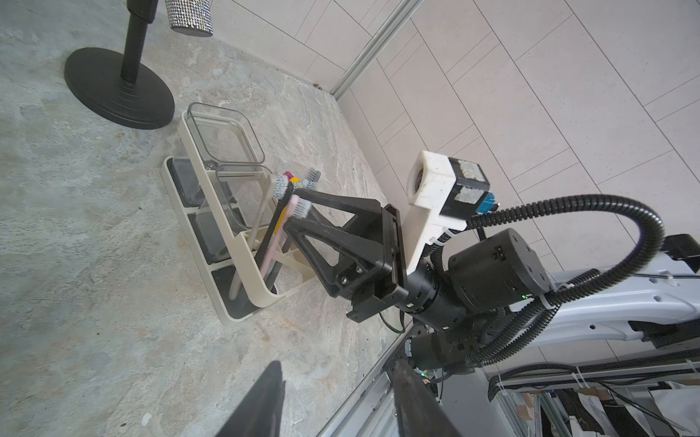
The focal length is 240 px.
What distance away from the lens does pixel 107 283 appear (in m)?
0.240

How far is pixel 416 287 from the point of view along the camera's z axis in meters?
0.236

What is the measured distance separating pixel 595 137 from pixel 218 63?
0.814 metres

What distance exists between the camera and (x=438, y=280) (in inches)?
9.70

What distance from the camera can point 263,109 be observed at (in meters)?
0.528

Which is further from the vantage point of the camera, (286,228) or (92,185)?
(92,185)

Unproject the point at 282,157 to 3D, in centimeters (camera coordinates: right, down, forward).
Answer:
(-12.0, -13.9, 50.3)

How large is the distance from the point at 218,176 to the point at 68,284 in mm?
159

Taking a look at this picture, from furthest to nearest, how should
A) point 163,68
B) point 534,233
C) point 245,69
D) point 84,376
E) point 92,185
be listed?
point 534,233, point 245,69, point 163,68, point 92,185, point 84,376

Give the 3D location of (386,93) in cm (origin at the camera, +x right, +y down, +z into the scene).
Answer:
(14.8, -40.5, 77.7)

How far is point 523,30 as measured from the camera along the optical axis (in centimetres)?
57.2

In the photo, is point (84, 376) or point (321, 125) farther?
point (321, 125)

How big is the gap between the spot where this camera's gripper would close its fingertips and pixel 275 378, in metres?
0.025

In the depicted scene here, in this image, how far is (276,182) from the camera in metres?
0.206

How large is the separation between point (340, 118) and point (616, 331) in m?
0.747

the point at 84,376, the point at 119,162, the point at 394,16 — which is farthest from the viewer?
the point at 394,16

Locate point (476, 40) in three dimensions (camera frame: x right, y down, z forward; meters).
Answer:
(0.349, -0.453, 0.624)

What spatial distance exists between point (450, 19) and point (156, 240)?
820 mm

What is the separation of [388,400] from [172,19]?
55.8 centimetres

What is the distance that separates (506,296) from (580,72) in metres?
0.622

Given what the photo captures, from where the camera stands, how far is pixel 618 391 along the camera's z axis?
521 mm

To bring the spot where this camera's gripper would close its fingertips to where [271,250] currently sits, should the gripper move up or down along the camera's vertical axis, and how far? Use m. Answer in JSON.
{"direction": "up", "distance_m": 0.031}

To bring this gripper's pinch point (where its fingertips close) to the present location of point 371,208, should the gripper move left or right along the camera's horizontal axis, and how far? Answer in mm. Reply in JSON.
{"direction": "right", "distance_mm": 29}

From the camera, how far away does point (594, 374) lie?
0.543 m

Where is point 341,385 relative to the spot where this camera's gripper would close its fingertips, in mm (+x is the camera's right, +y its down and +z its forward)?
(3, 172, 278)

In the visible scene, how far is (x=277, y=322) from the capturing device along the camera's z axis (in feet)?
1.133

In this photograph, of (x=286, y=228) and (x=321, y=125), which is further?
(x=321, y=125)
